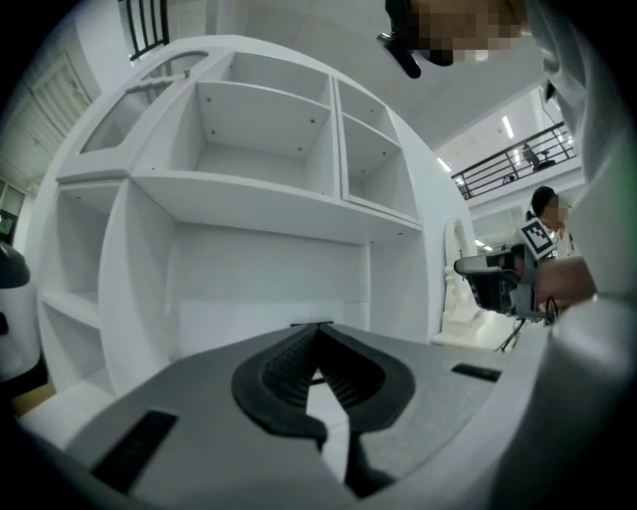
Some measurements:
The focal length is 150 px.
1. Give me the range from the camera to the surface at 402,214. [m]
It's roughly 0.358 meters from the lens.
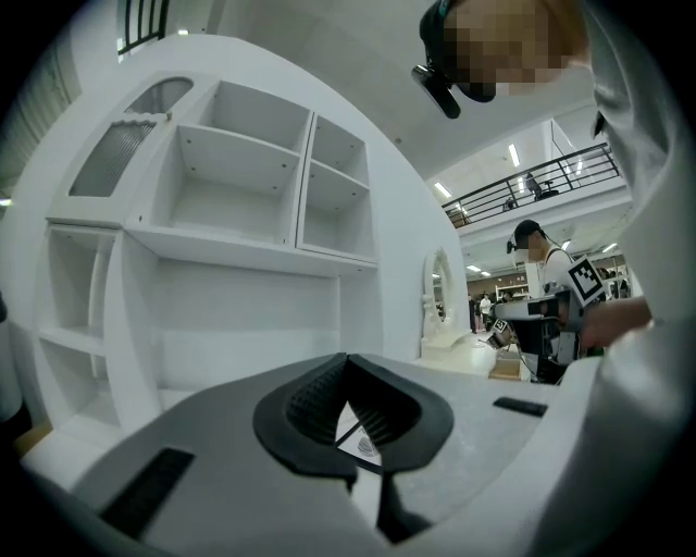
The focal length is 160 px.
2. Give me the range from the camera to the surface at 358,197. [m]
It's roughly 0.644 meters from the lens.
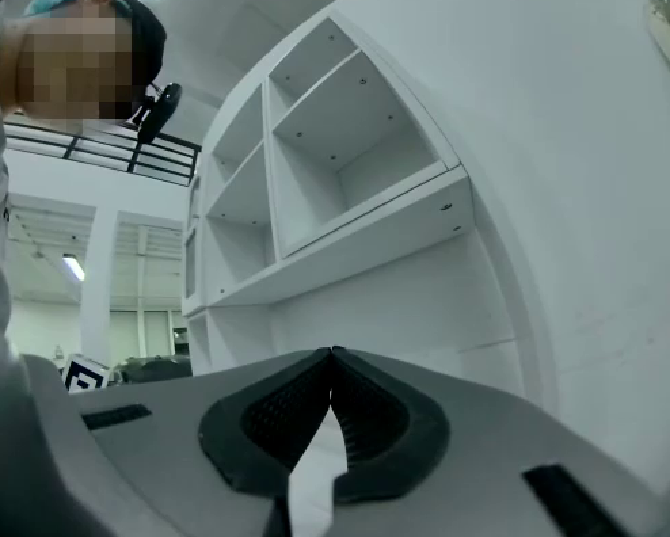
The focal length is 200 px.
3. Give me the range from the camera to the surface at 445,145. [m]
It's roughly 0.176 meters from the lens.
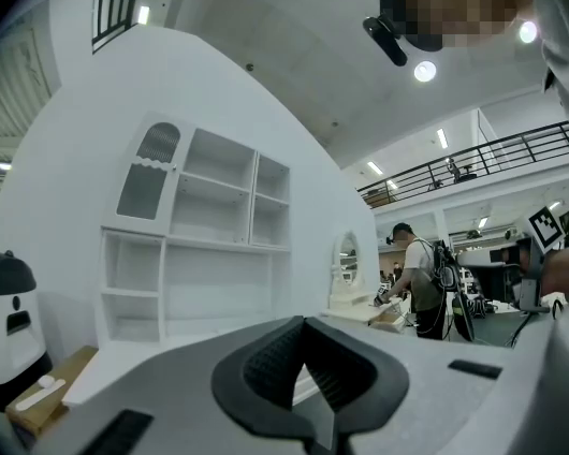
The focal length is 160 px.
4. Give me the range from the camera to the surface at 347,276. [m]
It's roughly 1.721 meters from the lens.
